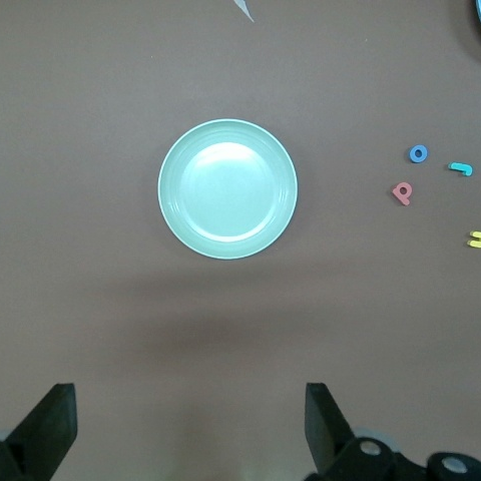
### How far does the arm still need to advance before the fingertips are even with the green plate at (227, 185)? Round it.
42cm

### Does reaching the green plate mean moving the hand left or right?
right

